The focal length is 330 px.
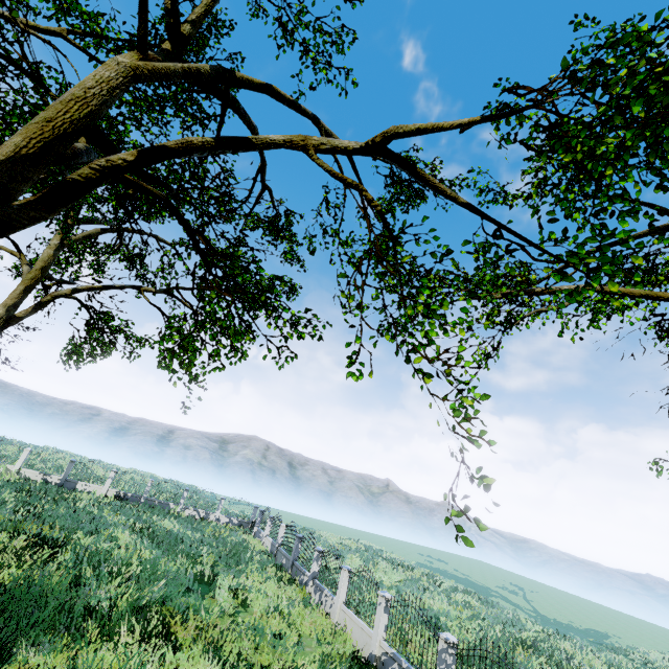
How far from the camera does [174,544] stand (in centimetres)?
1917

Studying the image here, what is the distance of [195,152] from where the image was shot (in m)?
6.95

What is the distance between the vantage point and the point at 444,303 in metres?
7.55

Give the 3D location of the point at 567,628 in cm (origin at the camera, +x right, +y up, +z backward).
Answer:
(2014, -2548, -2897)

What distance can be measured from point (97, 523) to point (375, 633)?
16057 mm

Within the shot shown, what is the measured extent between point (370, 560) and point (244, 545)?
43.5ft

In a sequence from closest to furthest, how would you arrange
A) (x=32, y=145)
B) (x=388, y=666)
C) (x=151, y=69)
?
(x=32, y=145) → (x=151, y=69) → (x=388, y=666)

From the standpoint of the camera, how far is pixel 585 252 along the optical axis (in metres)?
6.68

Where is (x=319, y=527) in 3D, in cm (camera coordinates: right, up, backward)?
(-242, -3085, -5350)

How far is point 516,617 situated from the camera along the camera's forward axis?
25.8 meters

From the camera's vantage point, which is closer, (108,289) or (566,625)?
(108,289)

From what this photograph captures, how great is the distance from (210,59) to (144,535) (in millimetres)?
24953

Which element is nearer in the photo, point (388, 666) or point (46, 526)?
point (388, 666)

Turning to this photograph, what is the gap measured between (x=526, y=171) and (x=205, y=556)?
2638cm

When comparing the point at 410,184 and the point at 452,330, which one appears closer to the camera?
the point at 452,330

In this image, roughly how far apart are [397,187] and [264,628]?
19990 millimetres

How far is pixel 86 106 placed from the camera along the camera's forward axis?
6973 mm

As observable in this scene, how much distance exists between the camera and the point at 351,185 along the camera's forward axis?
661cm

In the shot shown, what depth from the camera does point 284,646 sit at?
11.2m

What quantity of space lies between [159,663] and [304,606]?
29.2ft

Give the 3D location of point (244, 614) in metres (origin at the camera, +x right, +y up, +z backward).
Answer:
(-3.58, -11.08, -13.26)

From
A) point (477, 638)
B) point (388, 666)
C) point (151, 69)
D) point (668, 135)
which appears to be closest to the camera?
point (668, 135)

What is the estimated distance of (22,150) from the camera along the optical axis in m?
6.29
